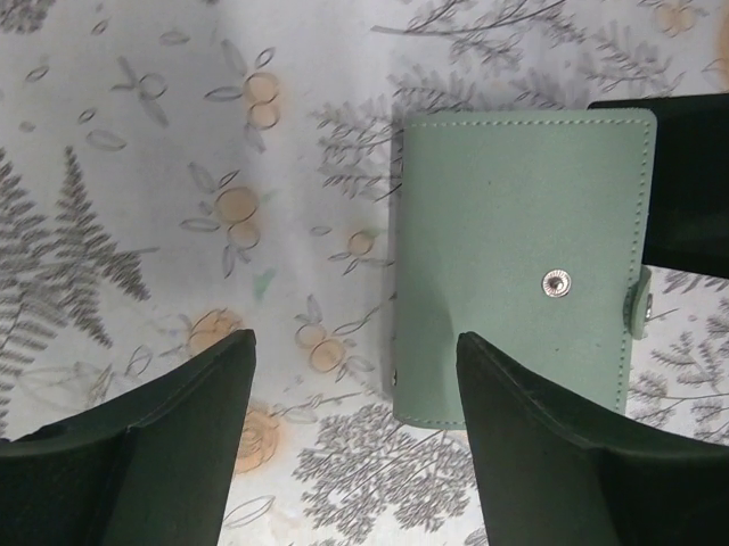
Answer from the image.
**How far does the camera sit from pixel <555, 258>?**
15.2 centimeters.

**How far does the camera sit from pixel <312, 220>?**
16.3 centimeters.

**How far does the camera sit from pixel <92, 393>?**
15.6 centimeters.

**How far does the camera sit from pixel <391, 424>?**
18.8 centimeters.

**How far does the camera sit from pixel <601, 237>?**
15.0 centimeters.

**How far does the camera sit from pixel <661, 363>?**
21.7 centimeters.

